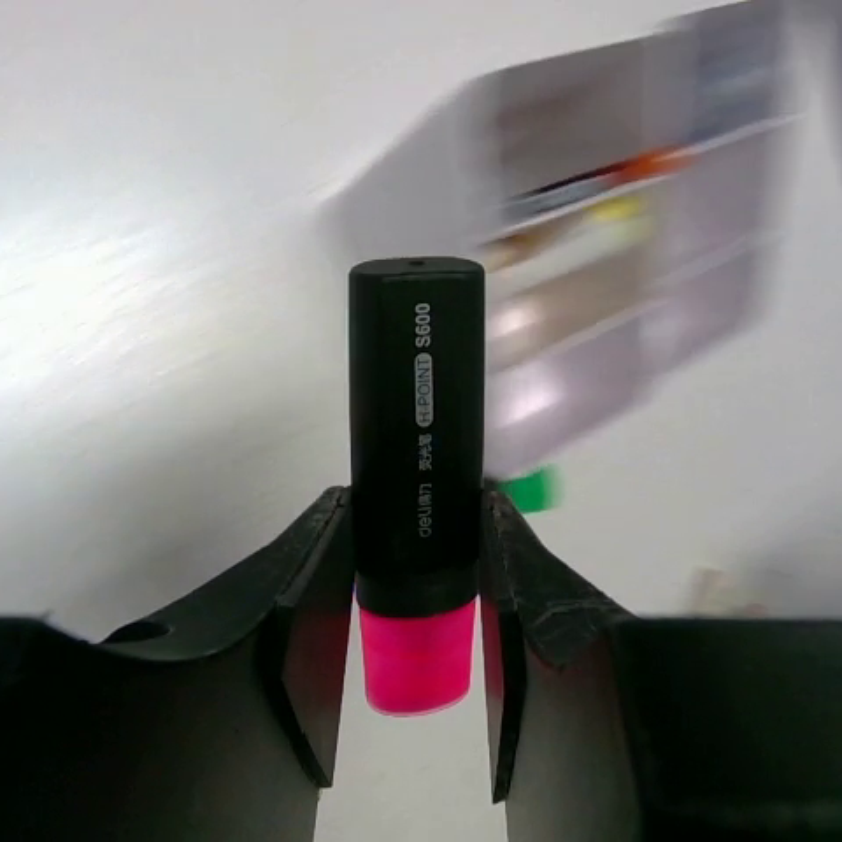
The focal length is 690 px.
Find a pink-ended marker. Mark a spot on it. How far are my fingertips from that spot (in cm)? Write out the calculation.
Where the fingertips would meet: pixel (418, 505), depth ≈ 14.9 cm
Pink-ended marker: pixel (414, 325), depth ≈ 12.1 cm
Ahead = object depth - fingertip depth = 12.1 - 14.9 = -2.8 cm
Right of the fingertips ≈ 0.0 cm
Down from the fingertips ≈ -3.5 cm
Straight-line distance = √(ahead² + right² + down²) = √((-2.8)² + 0.0² + (-3.5)²) = 4.5 cm
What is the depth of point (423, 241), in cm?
26.6
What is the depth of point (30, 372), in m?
0.265
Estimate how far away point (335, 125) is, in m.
0.329
